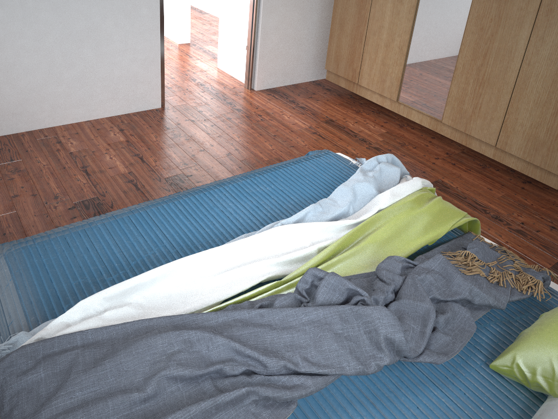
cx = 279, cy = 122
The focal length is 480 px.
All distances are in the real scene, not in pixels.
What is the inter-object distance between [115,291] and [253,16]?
9.97 ft

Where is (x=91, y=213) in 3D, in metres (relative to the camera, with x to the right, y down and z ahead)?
(-1.01, 0.49, 2.56)

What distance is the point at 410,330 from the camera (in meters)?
1.47

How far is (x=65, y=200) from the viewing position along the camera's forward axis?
2.64 m

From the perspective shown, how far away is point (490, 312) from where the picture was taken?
5.76ft

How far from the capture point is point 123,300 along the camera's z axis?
1.57 metres

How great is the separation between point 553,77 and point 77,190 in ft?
9.50

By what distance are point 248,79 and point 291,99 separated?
453 millimetres

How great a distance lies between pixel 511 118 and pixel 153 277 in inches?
99.6

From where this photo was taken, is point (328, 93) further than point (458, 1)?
Yes

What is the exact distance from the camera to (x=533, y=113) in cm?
301

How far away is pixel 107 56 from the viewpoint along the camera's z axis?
3464 mm

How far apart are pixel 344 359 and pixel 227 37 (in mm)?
3730

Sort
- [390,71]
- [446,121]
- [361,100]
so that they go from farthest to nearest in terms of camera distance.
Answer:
1. [361,100]
2. [390,71]
3. [446,121]

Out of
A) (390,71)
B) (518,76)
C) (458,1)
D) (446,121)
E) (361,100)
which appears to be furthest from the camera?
(361,100)

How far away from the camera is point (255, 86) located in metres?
4.43

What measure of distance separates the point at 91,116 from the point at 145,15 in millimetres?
855

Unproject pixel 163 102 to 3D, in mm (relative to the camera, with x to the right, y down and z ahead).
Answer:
(-959, -172, 3936)

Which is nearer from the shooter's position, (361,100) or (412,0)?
(412,0)

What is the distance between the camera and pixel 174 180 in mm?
2923

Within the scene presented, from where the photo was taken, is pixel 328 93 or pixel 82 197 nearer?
pixel 82 197

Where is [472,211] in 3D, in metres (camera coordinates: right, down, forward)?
(1.18, 0.54, 2.91)

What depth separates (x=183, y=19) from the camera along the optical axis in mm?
5517
